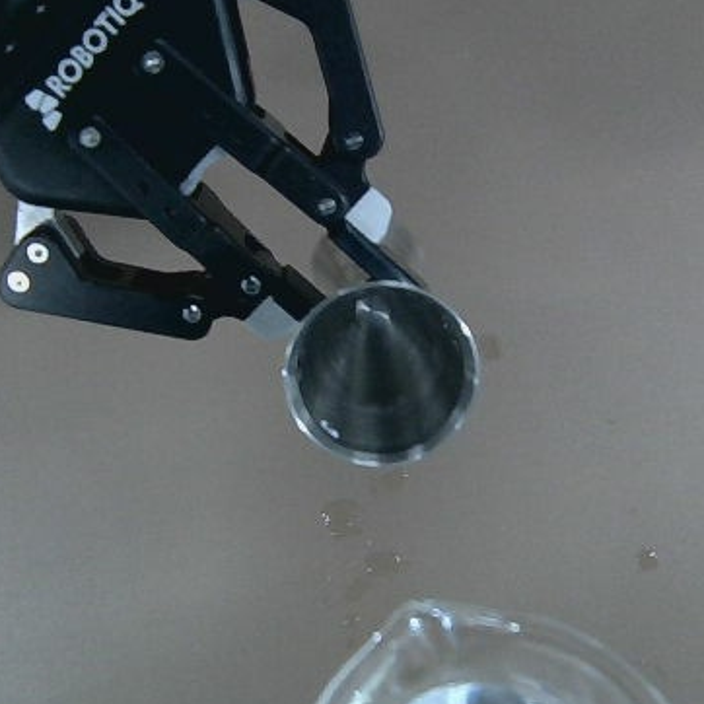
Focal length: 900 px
Prompt: How wide does the metal jigger seen at (x=382, y=362) measure in millimeters?
Response: 46

